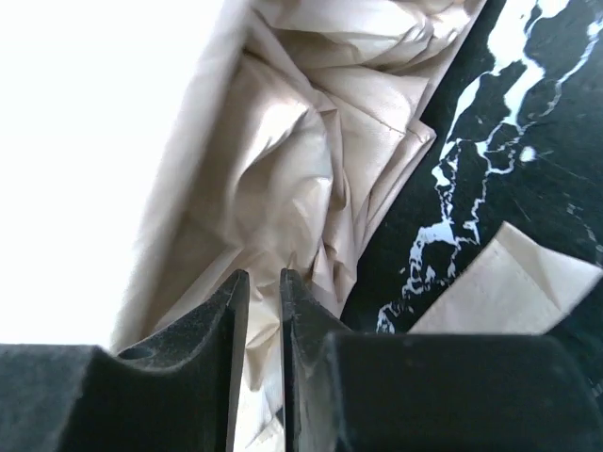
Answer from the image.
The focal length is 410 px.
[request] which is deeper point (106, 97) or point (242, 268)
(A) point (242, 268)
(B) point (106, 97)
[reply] A
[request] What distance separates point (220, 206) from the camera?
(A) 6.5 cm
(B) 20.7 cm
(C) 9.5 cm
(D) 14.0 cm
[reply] D
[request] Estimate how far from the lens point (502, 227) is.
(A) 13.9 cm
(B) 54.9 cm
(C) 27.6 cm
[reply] A
